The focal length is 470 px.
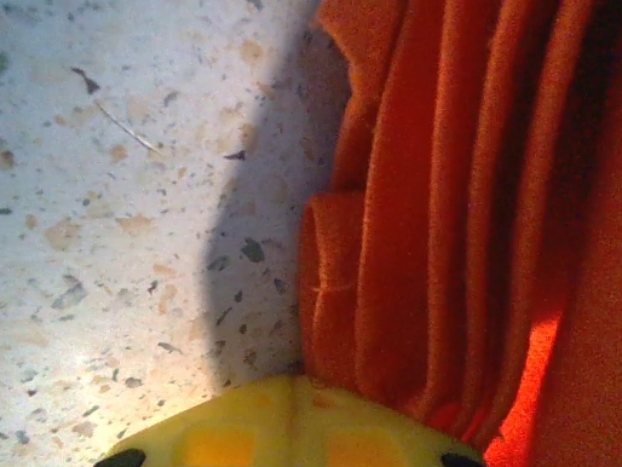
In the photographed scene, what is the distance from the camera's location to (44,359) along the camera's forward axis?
0.204ft

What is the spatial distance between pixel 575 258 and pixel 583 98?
0.022 metres

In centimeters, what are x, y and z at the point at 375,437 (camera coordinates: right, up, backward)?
(0.9, -3.0, -6.9)

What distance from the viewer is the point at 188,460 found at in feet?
0.205

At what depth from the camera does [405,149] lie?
66mm

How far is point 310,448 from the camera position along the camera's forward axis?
65 mm

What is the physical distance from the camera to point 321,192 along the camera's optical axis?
0.073 m

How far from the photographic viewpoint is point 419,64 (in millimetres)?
62

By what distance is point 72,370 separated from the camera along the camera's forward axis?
6.5cm

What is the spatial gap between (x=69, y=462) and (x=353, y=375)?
4.8 centimetres

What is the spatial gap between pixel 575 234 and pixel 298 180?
40 mm

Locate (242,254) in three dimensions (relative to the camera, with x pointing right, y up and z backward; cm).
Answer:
(-1.1, -0.3, -7.3)

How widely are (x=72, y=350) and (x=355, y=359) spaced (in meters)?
0.044

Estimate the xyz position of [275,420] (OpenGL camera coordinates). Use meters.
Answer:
(-0.005, -0.028, -0.071)

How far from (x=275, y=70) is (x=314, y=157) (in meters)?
0.015

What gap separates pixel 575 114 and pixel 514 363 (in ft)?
0.113

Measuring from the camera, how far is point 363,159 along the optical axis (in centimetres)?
7.0

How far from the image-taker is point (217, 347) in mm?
78
